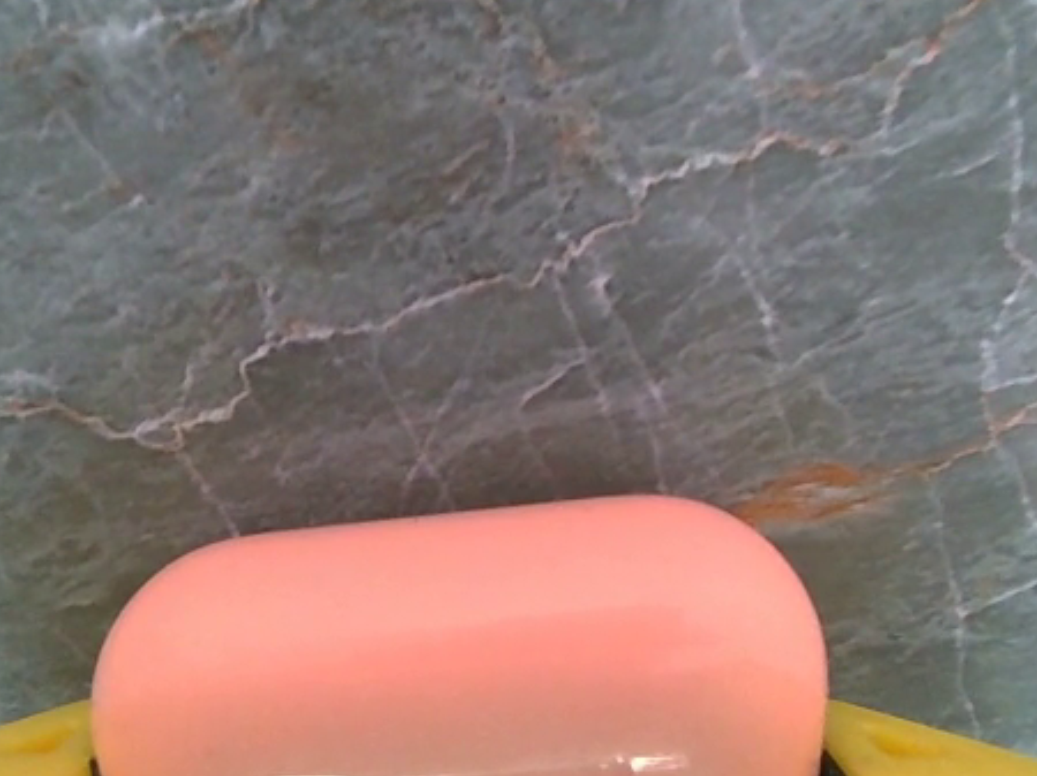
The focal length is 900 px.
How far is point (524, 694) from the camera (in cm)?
6.7
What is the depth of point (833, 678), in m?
0.090
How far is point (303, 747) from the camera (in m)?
0.068
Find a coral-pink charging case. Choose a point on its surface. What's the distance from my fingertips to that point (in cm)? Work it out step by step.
Where the fingertips would meet: pixel (473, 738), depth ≈ 9.3 cm
Coral-pink charging case: pixel (519, 731), depth ≈ 6.8 cm
Forward = object depth - fingertip depth = 6.8 - 9.3 = -2.5 cm
Right of the fingertips ≈ 0.3 cm
Down from the fingertips ≈ -1.0 cm
Distance = sqrt(forward^2 + right^2 + down^2) = sqrt((-2.5)^2 + 0.3^2 + (-1.0)^2) = 2.7 cm
